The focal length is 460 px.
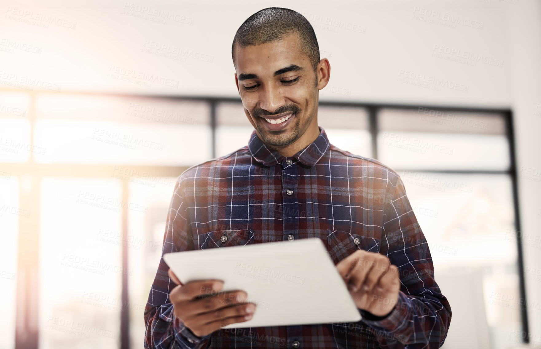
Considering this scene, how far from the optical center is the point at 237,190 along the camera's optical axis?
3.82 ft

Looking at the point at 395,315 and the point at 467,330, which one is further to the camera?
the point at 467,330

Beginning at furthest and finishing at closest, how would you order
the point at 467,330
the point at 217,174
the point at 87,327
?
the point at 87,327 → the point at 467,330 → the point at 217,174

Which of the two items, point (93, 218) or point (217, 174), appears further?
point (93, 218)

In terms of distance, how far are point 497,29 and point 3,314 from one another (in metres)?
5.36

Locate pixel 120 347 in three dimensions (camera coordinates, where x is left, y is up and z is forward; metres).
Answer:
(1.29, -1.49, 3.94)

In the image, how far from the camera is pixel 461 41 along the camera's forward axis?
464 centimetres

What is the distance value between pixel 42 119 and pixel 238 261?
3.92 meters

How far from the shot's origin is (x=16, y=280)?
154 inches

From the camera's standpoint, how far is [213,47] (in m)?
4.30

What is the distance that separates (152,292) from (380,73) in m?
3.89

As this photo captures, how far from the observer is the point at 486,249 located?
453cm

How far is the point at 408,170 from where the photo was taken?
177 inches

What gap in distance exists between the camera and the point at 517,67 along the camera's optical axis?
4.57 m

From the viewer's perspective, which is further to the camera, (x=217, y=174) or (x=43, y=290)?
(x=43, y=290)

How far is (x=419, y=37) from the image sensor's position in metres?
4.56

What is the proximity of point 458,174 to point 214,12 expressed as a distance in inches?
114

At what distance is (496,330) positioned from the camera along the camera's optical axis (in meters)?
4.46

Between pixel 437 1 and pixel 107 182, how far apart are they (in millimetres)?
3608

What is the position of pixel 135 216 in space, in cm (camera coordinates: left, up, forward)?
(121, -37, 410)

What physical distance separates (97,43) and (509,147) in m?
4.21

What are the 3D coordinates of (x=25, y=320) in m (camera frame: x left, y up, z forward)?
(2.09, -1.25, 3.89)

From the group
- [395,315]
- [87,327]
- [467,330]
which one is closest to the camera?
[395,315]
